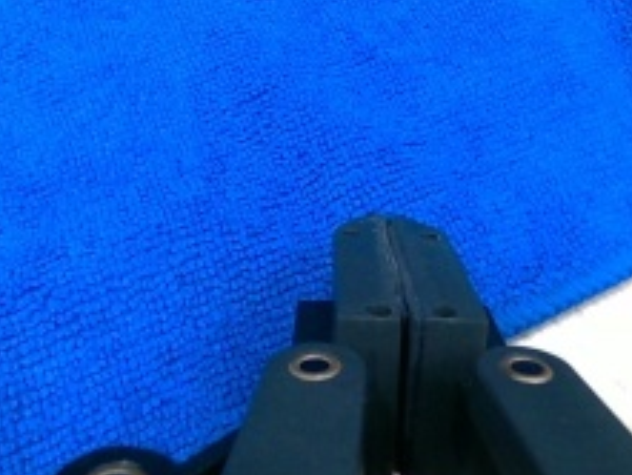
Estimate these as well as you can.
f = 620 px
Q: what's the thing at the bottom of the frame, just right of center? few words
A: black robot gripper jaws
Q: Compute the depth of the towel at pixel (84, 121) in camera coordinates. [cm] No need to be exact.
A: About 14 centimeters
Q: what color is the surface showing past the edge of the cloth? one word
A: white
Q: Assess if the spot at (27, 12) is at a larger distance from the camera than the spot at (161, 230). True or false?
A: True
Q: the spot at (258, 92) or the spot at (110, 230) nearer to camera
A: The spot at (110, 230)
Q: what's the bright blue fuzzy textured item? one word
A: towel
